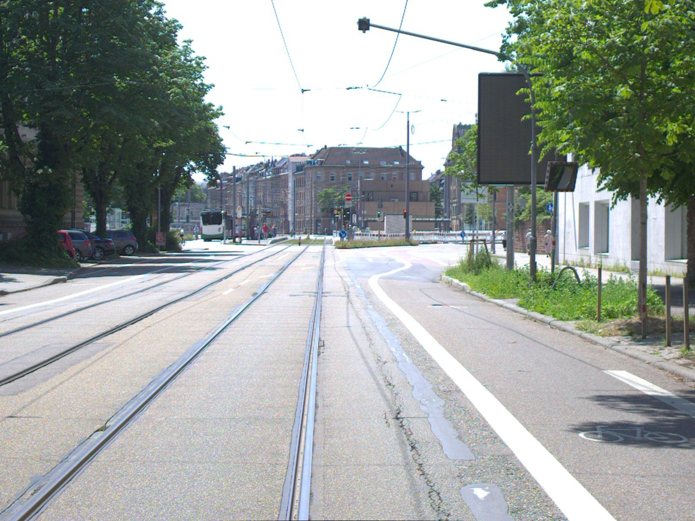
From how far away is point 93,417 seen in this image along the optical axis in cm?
1213

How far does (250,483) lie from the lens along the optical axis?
9149 mm

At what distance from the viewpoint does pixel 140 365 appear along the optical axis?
1688 cm

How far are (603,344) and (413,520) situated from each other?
13.5 m

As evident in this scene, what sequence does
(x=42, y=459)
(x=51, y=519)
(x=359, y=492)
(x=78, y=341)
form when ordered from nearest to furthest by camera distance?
(x=51, y=519)
(x=359, y=492)
(x=42, y=459)
(x=78, y=341)

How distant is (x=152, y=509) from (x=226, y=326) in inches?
626

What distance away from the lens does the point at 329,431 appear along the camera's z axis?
37.9 feet

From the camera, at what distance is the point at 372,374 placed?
15913mm

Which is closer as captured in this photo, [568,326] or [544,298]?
[568,326]

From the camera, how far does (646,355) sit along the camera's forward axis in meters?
18.4

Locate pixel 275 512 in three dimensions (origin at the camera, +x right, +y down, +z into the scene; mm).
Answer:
(-393, 1369, 8144)

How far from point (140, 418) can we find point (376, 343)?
8173 millimetres

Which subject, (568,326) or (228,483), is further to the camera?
(568,326)

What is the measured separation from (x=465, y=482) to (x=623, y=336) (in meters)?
13.0

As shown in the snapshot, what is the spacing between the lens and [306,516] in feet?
27.2

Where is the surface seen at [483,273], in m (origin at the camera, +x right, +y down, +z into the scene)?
(4.18, 0.40, 45.91)

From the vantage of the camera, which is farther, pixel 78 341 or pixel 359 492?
pixel 78 341

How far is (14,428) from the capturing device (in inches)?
449

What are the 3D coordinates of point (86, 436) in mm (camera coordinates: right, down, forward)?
(-1957, 1308, 11151)

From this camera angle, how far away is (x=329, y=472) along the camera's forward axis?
959 centimetres

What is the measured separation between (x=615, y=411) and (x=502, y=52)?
22.7 m

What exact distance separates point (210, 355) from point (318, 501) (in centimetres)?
1003

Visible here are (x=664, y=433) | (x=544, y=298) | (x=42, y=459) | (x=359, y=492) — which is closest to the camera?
(x=359, y=492)
